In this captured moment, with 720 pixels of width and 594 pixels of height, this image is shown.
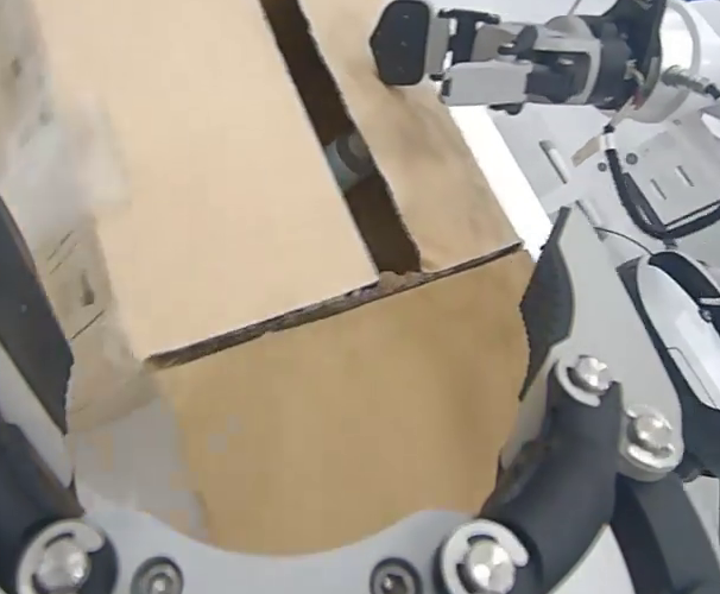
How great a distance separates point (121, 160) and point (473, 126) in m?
0.685

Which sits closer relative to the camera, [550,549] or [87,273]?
[550,549]

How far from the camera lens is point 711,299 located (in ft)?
6.671

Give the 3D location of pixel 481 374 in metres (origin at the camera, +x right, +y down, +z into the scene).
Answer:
(0.064, 0.040, 0.329)

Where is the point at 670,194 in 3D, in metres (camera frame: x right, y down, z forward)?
(1.427, -0.480, 2.765)

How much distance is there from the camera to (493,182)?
79.3cm

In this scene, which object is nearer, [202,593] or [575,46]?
[202,593]

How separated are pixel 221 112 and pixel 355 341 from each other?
0.417ft

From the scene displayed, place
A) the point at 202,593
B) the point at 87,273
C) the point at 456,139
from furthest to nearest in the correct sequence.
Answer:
the point at 456,139 → the point at 87,273 → the point at 202,593

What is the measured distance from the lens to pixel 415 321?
12.20 inches

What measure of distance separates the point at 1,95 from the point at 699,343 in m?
1.982

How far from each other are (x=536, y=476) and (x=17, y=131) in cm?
25.9

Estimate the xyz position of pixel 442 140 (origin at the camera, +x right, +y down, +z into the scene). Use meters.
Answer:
(0.058, -0.109, 0.395)

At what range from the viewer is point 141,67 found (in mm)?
238

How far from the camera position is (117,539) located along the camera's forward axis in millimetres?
65

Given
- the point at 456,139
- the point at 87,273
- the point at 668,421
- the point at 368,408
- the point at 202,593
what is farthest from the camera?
the point at 456,139

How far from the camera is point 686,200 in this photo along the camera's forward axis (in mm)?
2734

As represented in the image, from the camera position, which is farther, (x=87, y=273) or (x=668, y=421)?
(x=87, y=273)

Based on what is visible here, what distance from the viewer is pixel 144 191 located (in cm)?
21.9

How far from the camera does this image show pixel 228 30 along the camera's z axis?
286mm

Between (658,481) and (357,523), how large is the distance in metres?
0.170

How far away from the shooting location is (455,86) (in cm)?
27.8

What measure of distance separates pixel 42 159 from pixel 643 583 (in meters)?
0.238
